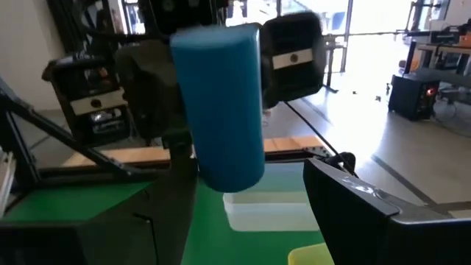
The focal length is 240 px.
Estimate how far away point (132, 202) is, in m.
0.066
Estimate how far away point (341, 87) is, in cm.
434.0
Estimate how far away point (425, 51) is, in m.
3.080
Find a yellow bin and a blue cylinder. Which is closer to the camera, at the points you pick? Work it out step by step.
Yellow bin: pixel (313, 255), depth ≈ 30.8 cm
Blue cylinder: pixel (215, 50), depth ≈ 7.4 cm
Compare the depths: 7.4 < 30.8
Closer to the camera: blue cylinder
